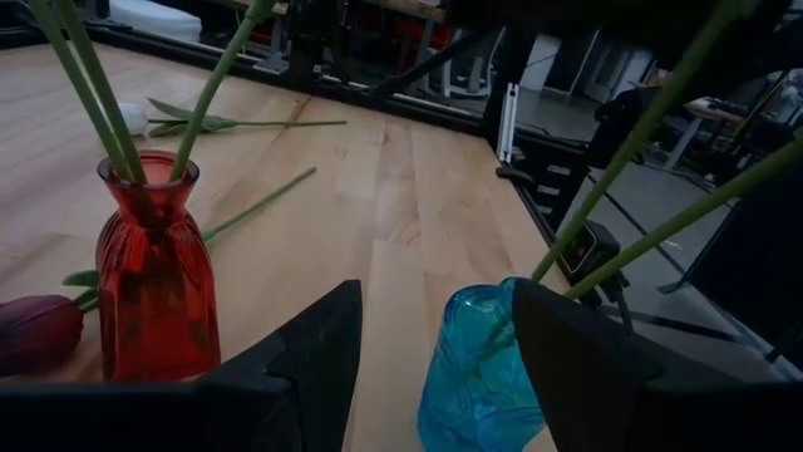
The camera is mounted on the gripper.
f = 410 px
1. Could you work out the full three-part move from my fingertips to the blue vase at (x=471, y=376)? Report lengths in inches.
right by 0.7 inches, down by 2.5 inches, forward by 1.8 inches
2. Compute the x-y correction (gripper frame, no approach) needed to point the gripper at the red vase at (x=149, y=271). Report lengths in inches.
left by 5.0 inches, down by 1.0 inches
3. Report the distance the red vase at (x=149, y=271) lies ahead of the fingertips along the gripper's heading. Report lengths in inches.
2.7 inches
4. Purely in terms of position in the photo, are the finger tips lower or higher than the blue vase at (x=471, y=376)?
higher
